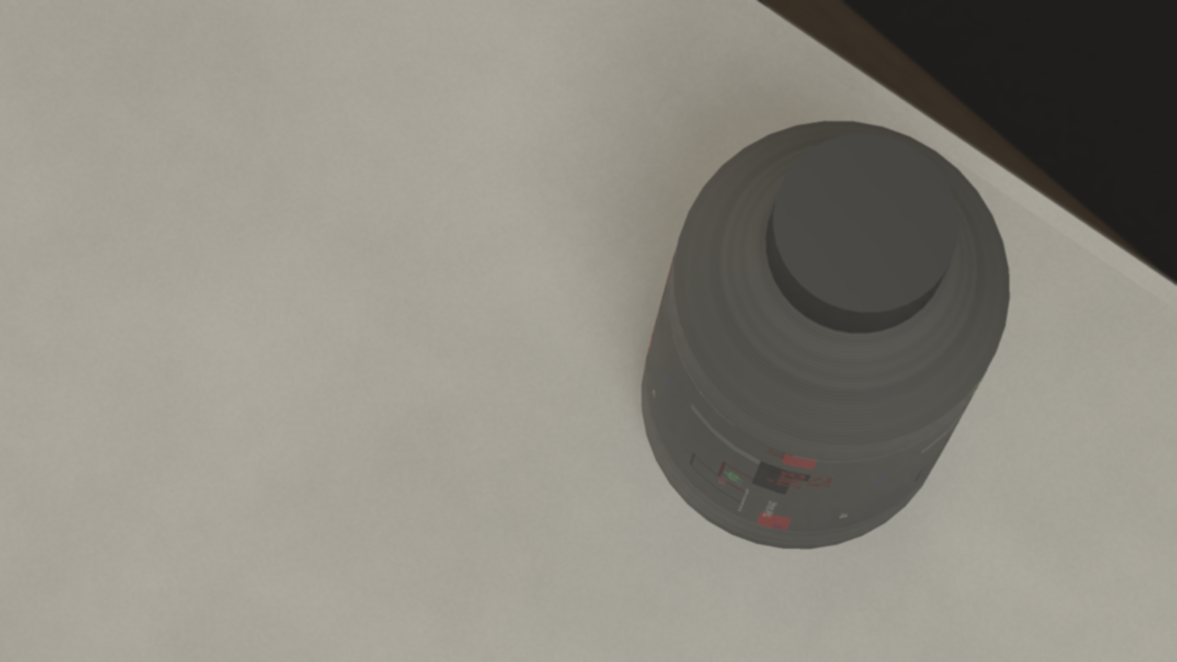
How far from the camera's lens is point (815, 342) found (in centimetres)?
77.5

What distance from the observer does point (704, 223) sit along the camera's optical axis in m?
0.792

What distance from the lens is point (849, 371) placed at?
2.551ft

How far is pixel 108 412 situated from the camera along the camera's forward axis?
2.836 ft

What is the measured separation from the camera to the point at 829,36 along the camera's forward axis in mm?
2224

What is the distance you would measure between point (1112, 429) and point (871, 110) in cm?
7.5

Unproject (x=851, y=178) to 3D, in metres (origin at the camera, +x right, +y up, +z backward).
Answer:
(0.042, 0.024, -0.764)

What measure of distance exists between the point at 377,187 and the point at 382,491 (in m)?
0.058

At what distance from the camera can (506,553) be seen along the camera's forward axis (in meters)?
0.862

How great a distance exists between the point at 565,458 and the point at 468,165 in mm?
59

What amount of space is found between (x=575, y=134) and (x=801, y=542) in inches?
3.49

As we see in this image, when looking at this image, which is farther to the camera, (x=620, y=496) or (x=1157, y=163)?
(x=1157, y=163)

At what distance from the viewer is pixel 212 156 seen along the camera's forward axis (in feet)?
2.881

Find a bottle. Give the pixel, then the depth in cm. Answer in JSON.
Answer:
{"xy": [821, 332], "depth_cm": 77.3}

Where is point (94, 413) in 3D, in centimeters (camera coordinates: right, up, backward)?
(-9.0, -1.5, -86.4)

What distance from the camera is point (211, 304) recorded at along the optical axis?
0.871 meters

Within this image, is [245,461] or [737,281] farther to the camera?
[245,461]

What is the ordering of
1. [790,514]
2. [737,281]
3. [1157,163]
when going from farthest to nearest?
[1157,163] > [790,514] > [737,281]
